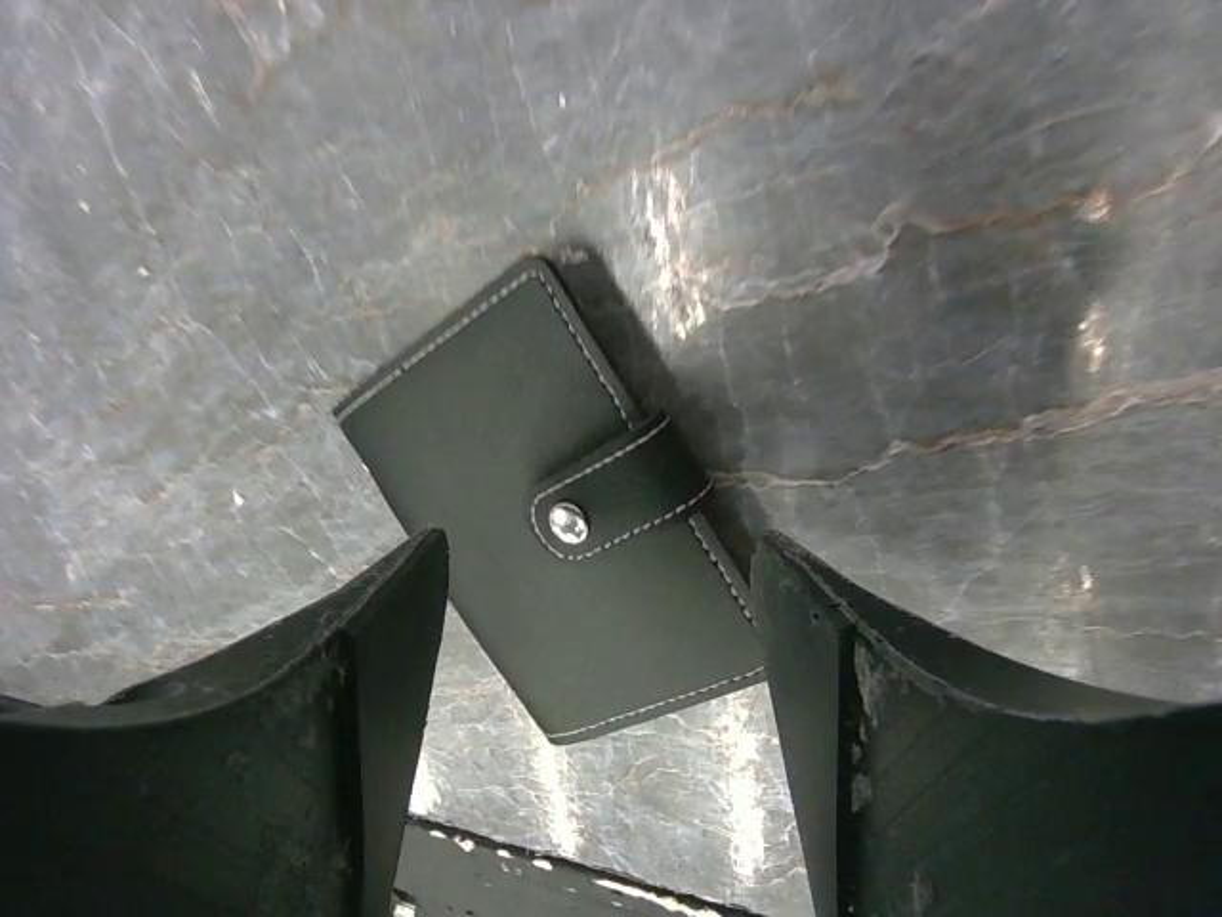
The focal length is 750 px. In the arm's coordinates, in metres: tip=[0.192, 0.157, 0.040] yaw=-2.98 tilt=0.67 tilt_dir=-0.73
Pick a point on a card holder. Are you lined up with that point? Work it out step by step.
Card holder: at (596, 587)
Where the gripper would land, going straight down: (626, 520)
Offset right in the picture ≈ -0.008 m
Offset up in the picture ≈ -0.020 m
Picture right, in the arm's axes = (cos(yaw), sin(yaw)) = (cos(-2.98), sin(-2.98)) = (-0.987, -0.161)
Picture up, in the arm's axes = (-sin(yaw), cos(yaw)) = (0.161, -0.987)
Move = offset right × picture right + offset up × picture up = -0.008 × (-0.987, -0.161) + (-0.020) × (0.161, -0.987) = (0.005, 0.021) m
Target = tip + move = (0.192, 0.157) + (0.005, 0.021) = (0.197, 0.178) m
Length of the move = √(0.005² + 0.021²) = 0.022 m
Lined up (within 0.02 m)? 0.022 ≥ 0.02, so no
